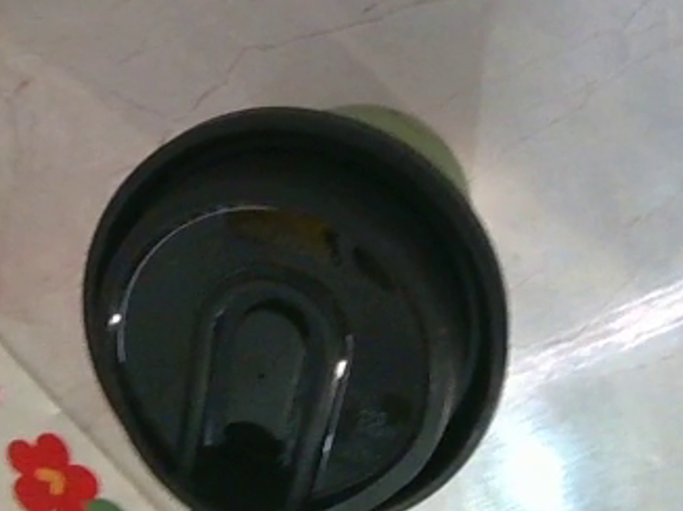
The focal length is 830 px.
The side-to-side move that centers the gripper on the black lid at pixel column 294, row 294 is 1 cm to the left.
